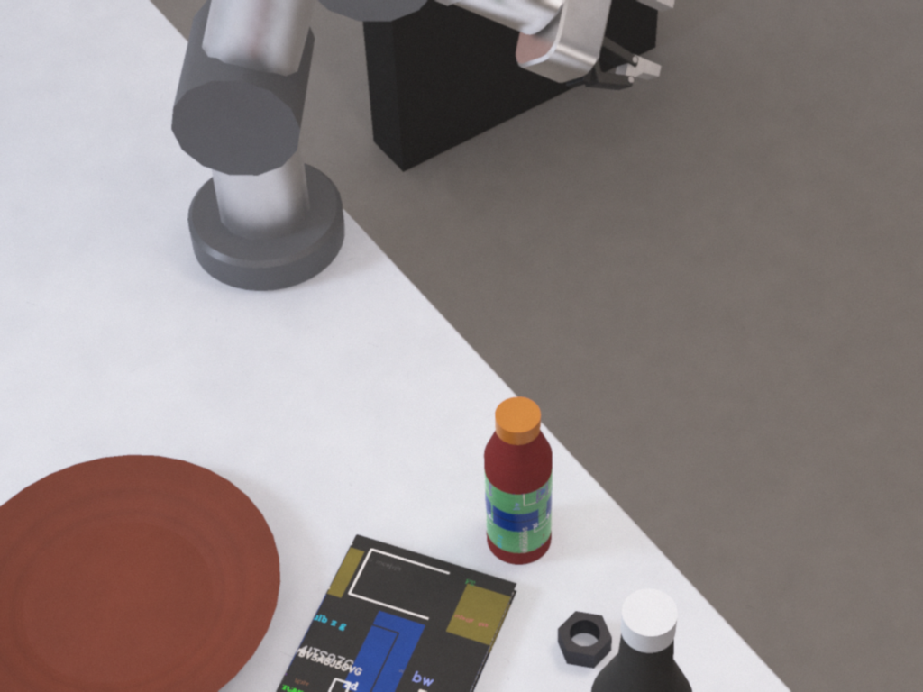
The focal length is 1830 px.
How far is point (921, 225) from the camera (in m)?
2.46
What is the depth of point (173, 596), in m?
1.27
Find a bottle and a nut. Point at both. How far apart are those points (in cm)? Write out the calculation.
Bottle: pixel (518, 484), depth ≈ 121.0 cm
Nut: pixel (584, 626), depth ≈ 123.8 cm
Offset across the image ≈ 10.9 cm
Depth offset = 123.8 − 121.0 = 2.8 cm
Straight-line distance = √(offset across the image² + depth offset²) = √(10.9² + 2.8²) = 11.3 cm
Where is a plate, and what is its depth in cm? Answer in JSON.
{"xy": [132, 578], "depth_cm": 128.0}
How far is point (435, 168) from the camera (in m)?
2.56
